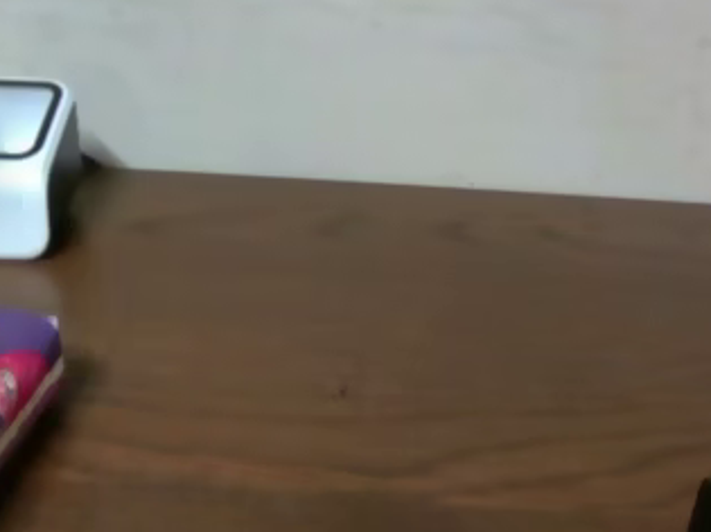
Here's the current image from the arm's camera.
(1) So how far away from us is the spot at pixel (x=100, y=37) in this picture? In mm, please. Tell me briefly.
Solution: 550 millimetres.
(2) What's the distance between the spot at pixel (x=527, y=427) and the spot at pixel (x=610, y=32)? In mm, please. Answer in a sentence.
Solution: The distance is about 337 millimetres.
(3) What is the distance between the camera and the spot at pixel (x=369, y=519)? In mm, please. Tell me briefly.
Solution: Approximately 307 millimetres.
